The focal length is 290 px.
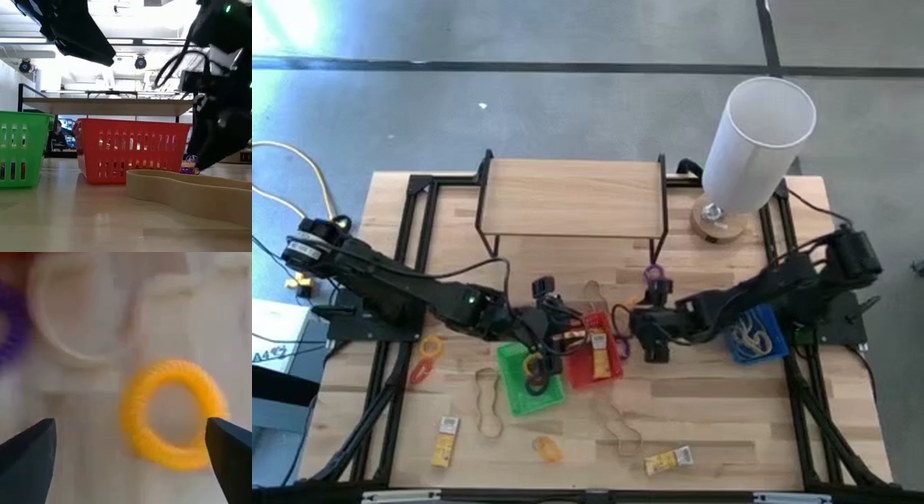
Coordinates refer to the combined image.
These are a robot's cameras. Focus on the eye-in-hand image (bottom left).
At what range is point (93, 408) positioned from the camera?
0.400ft

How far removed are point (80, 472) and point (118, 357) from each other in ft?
0.172

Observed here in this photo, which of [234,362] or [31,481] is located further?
[234,362]

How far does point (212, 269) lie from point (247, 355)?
5.2 cm

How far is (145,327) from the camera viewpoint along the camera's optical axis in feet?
0.455

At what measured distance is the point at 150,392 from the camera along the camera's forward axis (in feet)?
0.423

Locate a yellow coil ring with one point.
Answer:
(172,414)

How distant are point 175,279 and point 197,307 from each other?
1.8cm

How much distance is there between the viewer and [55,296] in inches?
4.88

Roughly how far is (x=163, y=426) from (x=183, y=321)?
5.5 cm

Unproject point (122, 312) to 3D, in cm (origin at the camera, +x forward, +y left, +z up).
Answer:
(13.5, 0.2, 3.1)

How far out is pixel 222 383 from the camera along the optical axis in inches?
5.93

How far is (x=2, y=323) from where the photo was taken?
112 millimetres

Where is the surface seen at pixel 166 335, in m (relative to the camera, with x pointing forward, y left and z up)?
(0.142, -0.020, 0.021)

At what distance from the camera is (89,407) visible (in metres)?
0.121

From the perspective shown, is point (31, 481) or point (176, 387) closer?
point (31, 481)

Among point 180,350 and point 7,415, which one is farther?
point 180,350

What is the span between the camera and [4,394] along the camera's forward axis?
109 millimetres
